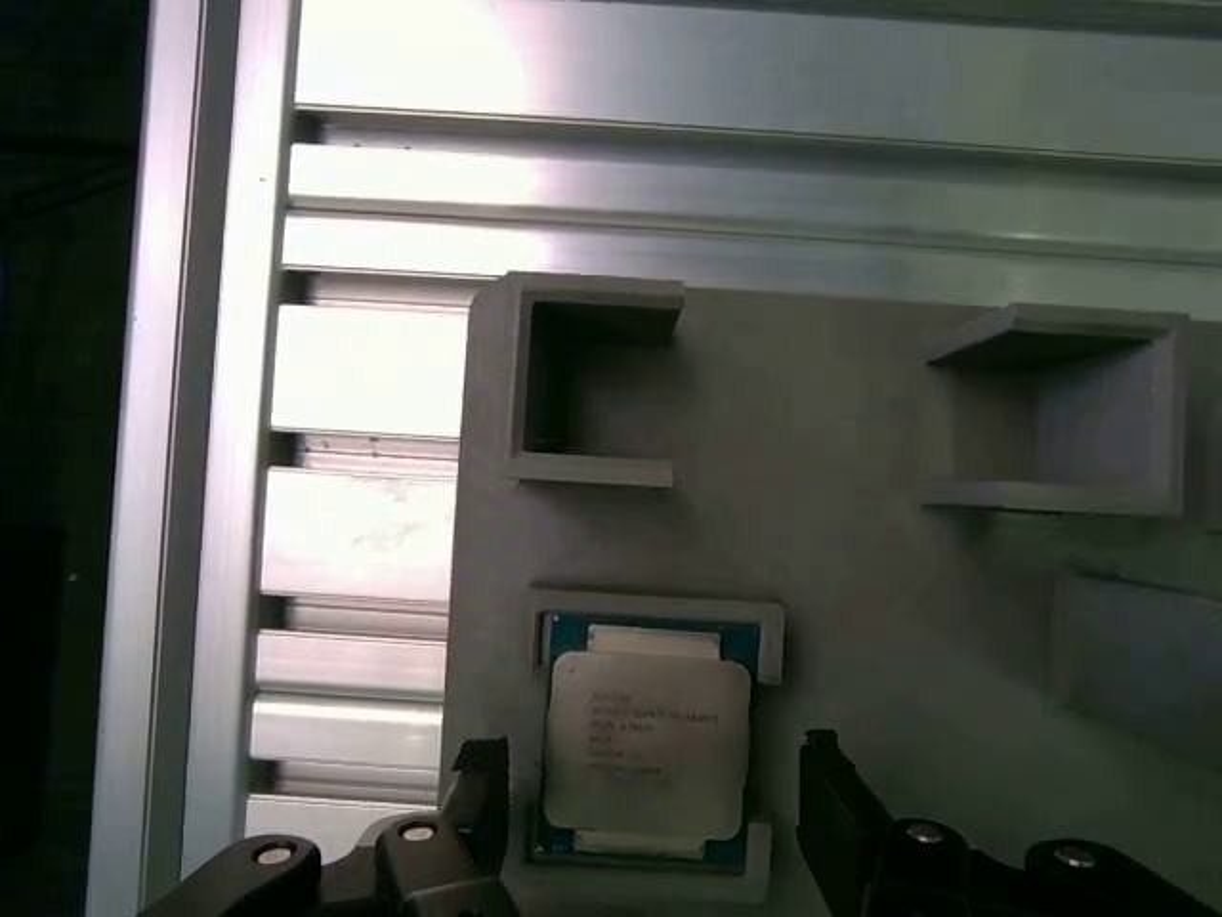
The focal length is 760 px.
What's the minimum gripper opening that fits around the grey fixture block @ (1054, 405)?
0.051 m.

